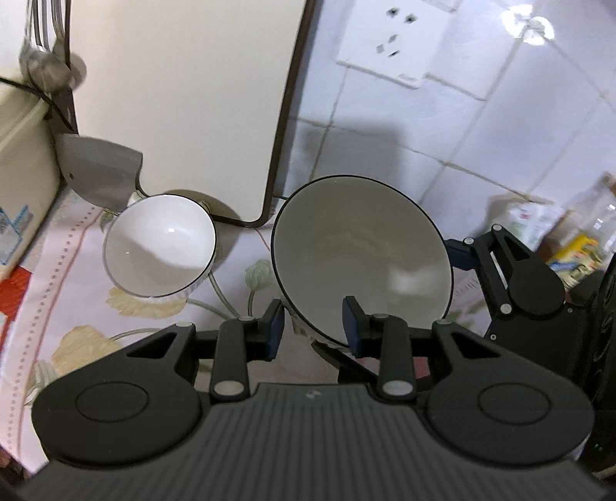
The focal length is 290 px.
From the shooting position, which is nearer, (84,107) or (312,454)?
(312,454)

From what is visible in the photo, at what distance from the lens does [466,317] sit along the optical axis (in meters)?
0.35

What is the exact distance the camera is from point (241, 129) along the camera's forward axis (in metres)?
0.26

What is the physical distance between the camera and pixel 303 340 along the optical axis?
287 millimetres

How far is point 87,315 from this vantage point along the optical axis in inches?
9.29

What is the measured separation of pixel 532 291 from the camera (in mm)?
141

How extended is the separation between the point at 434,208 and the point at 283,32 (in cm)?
29.8

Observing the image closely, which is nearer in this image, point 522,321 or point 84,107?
point 522,321

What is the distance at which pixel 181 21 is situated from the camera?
0.592 ft

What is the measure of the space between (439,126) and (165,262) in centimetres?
34.0

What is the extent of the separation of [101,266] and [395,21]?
0.40m

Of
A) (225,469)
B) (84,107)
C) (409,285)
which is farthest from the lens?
(84,107)

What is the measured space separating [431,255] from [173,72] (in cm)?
27.3

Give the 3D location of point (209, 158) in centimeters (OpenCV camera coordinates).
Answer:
(-10.8, -8.5, 28.5)

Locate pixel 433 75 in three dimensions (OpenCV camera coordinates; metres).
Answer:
(0.122, -0.162, 0.233)

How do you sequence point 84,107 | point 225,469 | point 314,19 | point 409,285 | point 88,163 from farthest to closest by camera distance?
1. point 88,163
2. point 84,107
3. point 314,19
4. point 409,285
5. point 225,469

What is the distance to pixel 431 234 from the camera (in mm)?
183

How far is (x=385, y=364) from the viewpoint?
0.07 metres

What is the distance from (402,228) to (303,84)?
0.18 m

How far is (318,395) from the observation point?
0.06 metres

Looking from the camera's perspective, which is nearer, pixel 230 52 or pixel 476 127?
pixel 230 52

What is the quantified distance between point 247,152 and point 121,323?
0.738 feet

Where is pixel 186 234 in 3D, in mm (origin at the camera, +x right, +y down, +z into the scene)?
(-137, -5, 297)
